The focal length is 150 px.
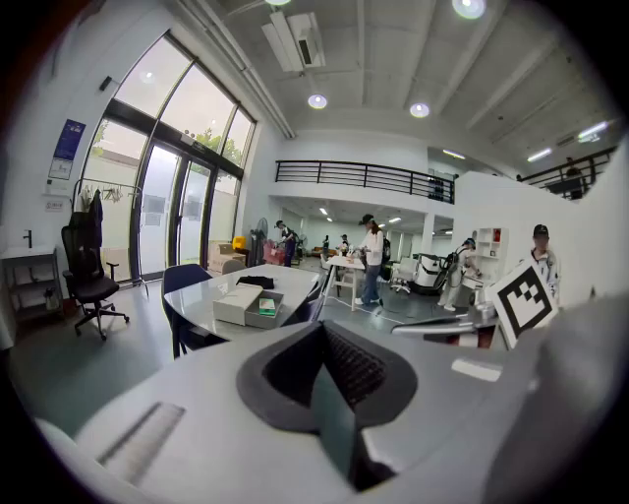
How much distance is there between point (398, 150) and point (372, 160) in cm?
98.0

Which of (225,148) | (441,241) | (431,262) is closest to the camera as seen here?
(225,148)

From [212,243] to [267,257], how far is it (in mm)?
1481

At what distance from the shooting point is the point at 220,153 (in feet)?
8.912

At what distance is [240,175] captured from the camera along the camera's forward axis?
351.4 cm

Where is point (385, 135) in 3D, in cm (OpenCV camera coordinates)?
(222.8, -377.1, 385.7)

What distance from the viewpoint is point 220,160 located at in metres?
2.750

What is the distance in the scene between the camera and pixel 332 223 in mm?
6038

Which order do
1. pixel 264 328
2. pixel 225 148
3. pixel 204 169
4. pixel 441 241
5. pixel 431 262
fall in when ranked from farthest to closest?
1. pixel 441 241
2. pixel 431 262
3. pixel 225 148
4. pixel 204 169
5. pixel 264 328

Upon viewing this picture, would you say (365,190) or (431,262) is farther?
(365,190)

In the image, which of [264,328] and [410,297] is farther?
[410,297]

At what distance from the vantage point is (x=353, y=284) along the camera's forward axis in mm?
2279

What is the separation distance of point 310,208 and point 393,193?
311.0 centimetres

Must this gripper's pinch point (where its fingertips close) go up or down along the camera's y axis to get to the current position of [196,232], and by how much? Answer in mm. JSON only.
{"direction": "up", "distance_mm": 445}

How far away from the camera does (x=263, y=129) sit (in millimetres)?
3491

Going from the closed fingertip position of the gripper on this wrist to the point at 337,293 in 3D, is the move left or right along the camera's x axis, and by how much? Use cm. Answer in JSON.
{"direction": "right", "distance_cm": 38.7}

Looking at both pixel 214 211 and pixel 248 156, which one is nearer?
pixel 214 211

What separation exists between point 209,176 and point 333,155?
3574 mm

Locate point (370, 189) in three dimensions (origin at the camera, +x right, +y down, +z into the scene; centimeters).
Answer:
(154.7, -180.9, 404.0)

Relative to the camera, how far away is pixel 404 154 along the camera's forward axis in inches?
150.32

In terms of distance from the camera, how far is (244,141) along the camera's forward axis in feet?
10.943

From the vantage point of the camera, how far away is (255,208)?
4.034 m

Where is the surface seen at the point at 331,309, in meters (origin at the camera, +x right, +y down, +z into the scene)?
(0.235, 0.952, 2.313)

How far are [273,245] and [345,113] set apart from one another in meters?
4.491

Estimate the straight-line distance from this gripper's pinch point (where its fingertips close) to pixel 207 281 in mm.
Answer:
1059

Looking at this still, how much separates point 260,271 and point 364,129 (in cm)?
529.4

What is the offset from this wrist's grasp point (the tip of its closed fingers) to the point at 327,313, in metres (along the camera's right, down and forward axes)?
(0.153, 0.905, 2.062)
